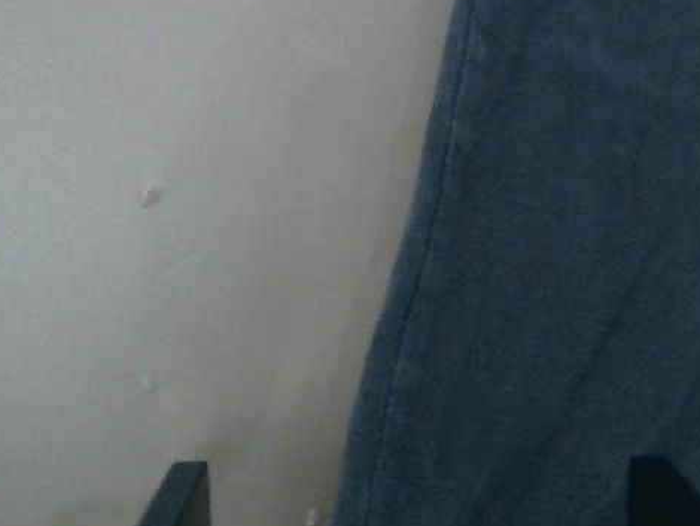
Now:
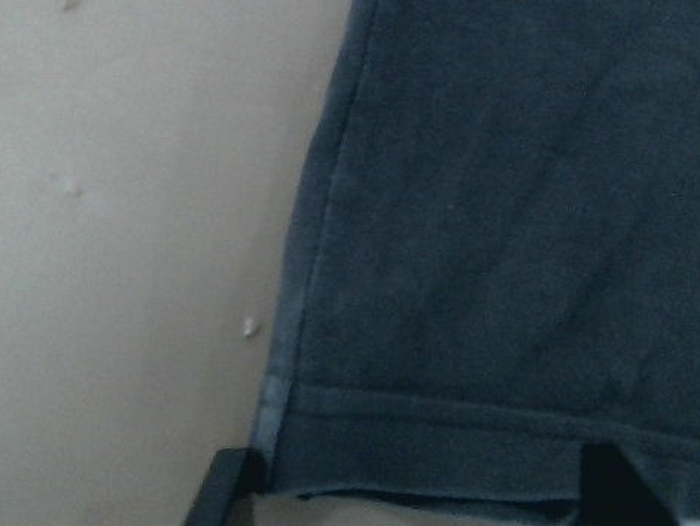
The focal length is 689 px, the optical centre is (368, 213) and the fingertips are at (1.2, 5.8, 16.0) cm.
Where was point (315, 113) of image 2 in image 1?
[379, 300]
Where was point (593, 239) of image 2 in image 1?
[648, 415]
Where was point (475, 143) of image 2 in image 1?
[533, 322]
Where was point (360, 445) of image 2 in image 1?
out of view
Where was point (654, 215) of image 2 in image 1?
out of view
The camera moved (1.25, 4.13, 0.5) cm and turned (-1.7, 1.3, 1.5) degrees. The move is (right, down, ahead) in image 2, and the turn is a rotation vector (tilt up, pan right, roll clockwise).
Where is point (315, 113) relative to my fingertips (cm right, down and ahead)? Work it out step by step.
Match in image 1: (379, 300)
Lens distortion: small
With the camera's turn undone = (379, 300) rotated by (1.7, -1.3, -1.5) degrees = (365, 279)
Disparity in y = 279 - 113 = 166 px
Pixels from centre = 279 - 213 = 66 px
Depth = (focal length * move down - pixels from centre * move ahead) / disparity = (689 * 4.13 - 66 * 0.5) / 166 = (2845.57 - 33) / 166 = 2812.57 / 166 = 16.9 cm
Right of the camera = (x - centre x) * depth / focal length = (315 - 368) * 16.9 / 689 = -1.3 cm
Down from the camera = (y - centre y) * depth / focal length = (113 - 213) * 16.9 / 689 = -2.5 cm
Offset = (right, down, depth) - fingertips = (-1.3, -2.5, 16.9) - (1.2, 5.8, 16.0) = (-2.5, -8.3, 0.9) cm
Would the fingertips close on that exact spot? no
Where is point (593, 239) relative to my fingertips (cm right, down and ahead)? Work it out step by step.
Match in image 1: (648, 415)
Lens distortion: small
With the camera's turn undone = (648, 415) rotated by (1.7, -1.3, -1.5) degrees = (633, 384)
Disparity in y = 384 - 239 = 145 px
Pixels from centre = 384 - 213 = 171 px
Depth = (focal length * move down - pixels from centre * move ahead) / disparity = (689 * 4.13 - 171 * 0.5) / 145 = (2845.57 - 85.5) / 145 = 2760.07 / 145 = 19.0 cm
Right of the camera = (x - centre x) * depth / focal length = (593 - 368) * 19.0 / 689 = 6.2 cm
Down from the camera = (y - centre y) * depth / focal length = (239 - 213) * 19.0 / 689 = 0.7 cm
Offset = (right, down, depth) - fingertips = (6.2, 0.7, 19.0) - (1.2, 5.8, 16.0) = (5.0, -5.1, 3.0) cm
Would the fingertips close on that exact spot? no
